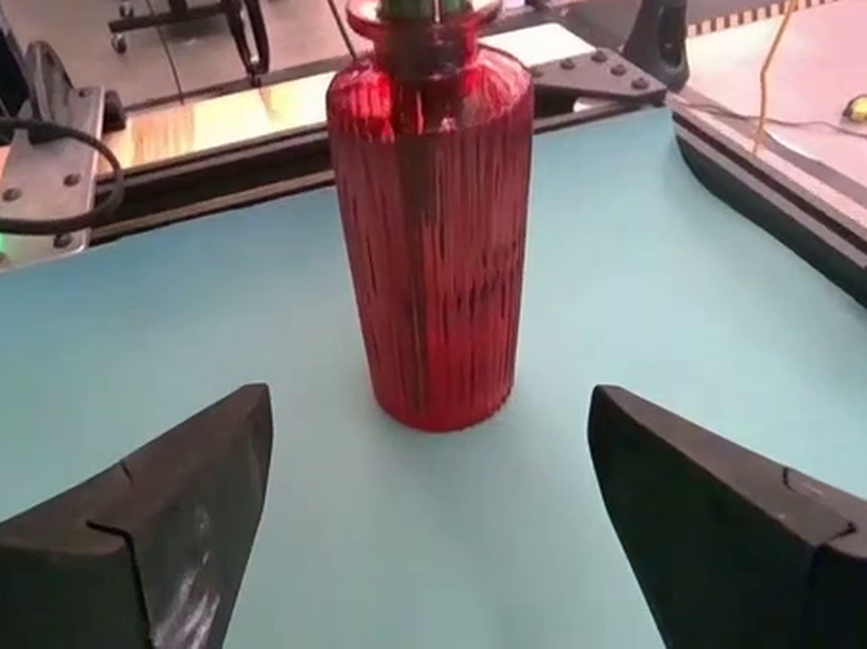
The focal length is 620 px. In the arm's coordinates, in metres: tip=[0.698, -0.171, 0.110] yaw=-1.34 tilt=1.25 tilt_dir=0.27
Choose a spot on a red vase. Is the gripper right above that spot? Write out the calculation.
Red vase: at (429, 233)
Going straight down, the gripper lands at: (451, 630)
Gap right in the image ≈ 0.003 m
Gap up in the image ≈ 0.063 m
Image right, in the arm's axes = (cos(yaw), sin(yaw)) = (cos(-1.34), sin(-1.34)) = (0.229, -0.973)
Image up, in the arm's axes = (-sin(yaw), cos(yaw)) = (0.973, 0.229)
Move = gap right × image right + gap up × image up = 0.003 × (0.229, -0.973) + 0.063 × (0.973, 0.229) = (0.062, 0.012) m
Goal = tip + move = (0.698, -0.171) + (0.062, 0.012) = (0.760, -0.159) m
Length of the move = √(0.062² + 0.012²) = 0.063 m
Lined up (within 0.02 m)? 0.063 ≥ 0.02, so no
